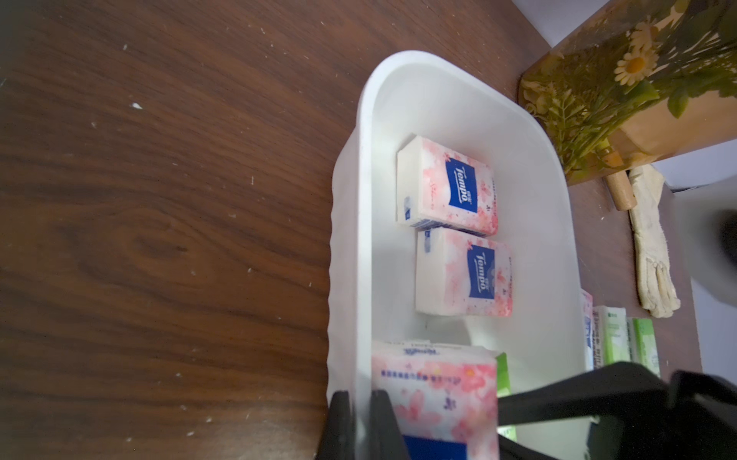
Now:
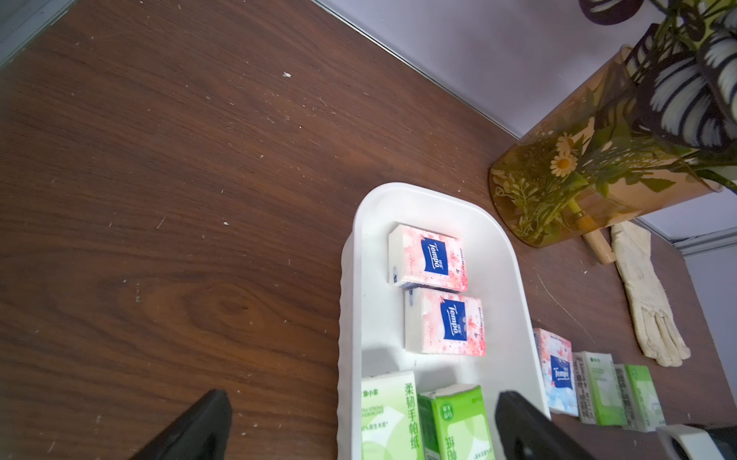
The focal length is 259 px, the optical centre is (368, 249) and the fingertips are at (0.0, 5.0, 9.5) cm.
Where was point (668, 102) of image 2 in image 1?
out of view
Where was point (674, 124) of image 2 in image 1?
out of view
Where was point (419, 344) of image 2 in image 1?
[438, 304]
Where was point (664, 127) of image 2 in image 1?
out of view
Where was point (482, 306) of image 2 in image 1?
[513, 255]
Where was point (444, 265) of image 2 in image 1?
[473, 199]
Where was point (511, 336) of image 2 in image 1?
[547, 294]
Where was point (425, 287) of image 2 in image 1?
[449, 227]
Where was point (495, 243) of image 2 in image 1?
[542, 170]
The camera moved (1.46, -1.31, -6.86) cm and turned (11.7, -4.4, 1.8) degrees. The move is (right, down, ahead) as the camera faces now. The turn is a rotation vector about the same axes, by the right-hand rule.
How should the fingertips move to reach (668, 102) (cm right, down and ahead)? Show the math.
Match in image 1: out of view, so can't triangulate
Depth ≈ 17.4 cm
Right of the camera ≈ 20.1 cm
Down from the camera ≈ -9.4 cm
From the fingertips = (right, down, depth) - fingertips = (20.1, -9.4, 17.4) - (0.0, 5.0, 9.5) = (20.1, -14.4, 7.9) cm
Between the fingers? no
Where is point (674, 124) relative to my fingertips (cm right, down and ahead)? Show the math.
Match in image 1: out of view, so can't triangulate
Depth ≈ 17.4 cm
Right of the camera ≈ 20.6 cm
Down from the camera ≈ -8.0 cm
From the fingertips = (right, down, depth) - fingertips = (20.6, -8.0, 17.4) - (0.0, 5.0, 9.5) = (20.6, -13.0, 7.9) cm
Between the fingers? no
